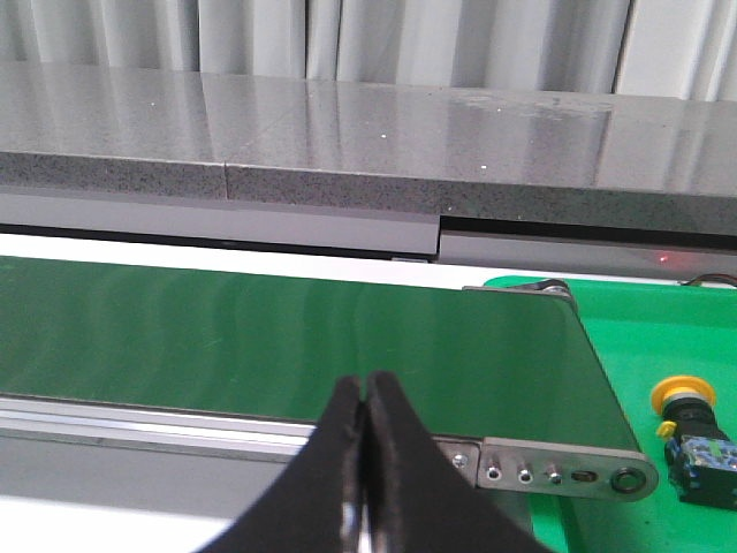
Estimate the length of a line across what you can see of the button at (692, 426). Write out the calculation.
True span ≈ 8.2 cm
Edges: (679, 376), (715, 507)
Apparent span = sqrt((715 - 679)^2 + (507 - 376)^2) = 136 px
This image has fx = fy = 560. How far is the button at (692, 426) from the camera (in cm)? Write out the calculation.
Distance from the camera = focal length * true span / apparent span = 560 * 8.2 / 136 = 33.8 cm
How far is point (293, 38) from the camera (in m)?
0.929
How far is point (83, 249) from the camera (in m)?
0.559
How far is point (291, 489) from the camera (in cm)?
7.4
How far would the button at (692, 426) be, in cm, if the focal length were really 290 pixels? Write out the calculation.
Distance from the camera = focal length * true span / apparent span = 290 * 8.2 / 136 = 17.5 cm
